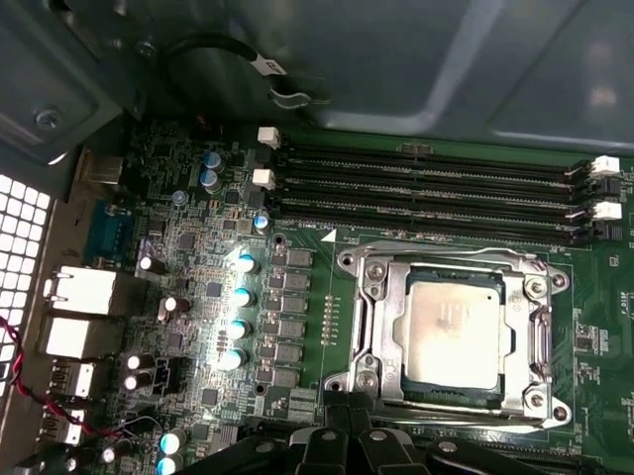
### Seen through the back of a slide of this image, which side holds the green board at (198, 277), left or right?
Right

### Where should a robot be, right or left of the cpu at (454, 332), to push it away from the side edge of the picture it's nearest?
Right

